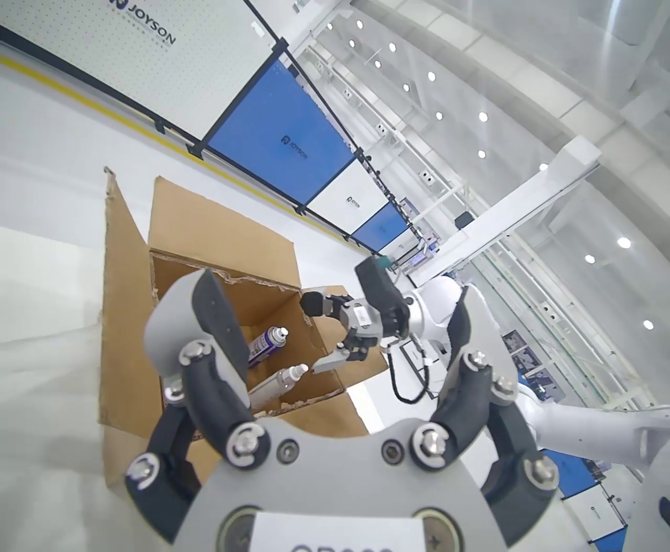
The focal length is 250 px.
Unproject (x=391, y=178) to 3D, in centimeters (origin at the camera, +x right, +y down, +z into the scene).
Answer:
(125.1, -233.4, 590.0)

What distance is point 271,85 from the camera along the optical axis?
2.028 metres

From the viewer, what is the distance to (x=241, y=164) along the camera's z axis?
2.428 meters

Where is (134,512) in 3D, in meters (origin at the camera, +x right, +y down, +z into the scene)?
(-0.240, 0.276, 0.262)

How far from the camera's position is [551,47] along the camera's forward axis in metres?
3.071

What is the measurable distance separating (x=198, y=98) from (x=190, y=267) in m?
2.274

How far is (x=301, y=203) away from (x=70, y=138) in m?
2.176

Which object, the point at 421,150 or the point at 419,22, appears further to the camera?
the point at 421,150

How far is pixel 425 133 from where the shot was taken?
578.9cm

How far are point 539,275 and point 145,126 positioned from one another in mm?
7229

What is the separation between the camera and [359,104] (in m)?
5.504

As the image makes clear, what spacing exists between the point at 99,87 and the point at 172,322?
8.368 ft

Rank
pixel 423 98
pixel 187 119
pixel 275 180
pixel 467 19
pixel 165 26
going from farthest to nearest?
pixel 423 98, pixel 467 19, pixel 275 180, pixel 187 119, pixel 165 26

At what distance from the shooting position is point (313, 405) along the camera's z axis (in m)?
0.380

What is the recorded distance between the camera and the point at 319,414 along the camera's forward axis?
0.376m

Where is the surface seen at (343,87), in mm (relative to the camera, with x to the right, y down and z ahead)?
(82, -4239, 5426)

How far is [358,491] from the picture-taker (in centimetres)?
5.5

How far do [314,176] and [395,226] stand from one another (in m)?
2.110

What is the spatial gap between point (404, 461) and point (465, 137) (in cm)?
670.3

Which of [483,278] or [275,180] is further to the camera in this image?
[483,278]

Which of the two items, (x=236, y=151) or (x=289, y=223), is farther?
(x=289, y=223)

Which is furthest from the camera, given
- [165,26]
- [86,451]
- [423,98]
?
[423,98]

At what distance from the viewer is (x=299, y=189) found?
9.786ft
